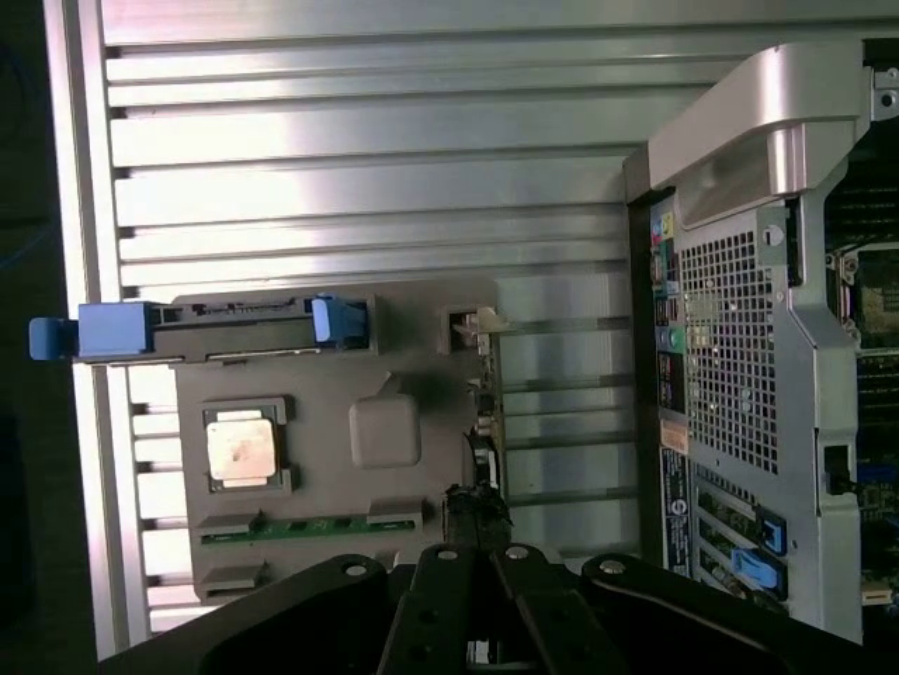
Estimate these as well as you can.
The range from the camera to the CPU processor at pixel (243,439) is thirty-five centimetres.
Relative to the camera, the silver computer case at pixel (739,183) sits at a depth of twenty-six centimetres.
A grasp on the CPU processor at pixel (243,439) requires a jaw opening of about five centimetres.
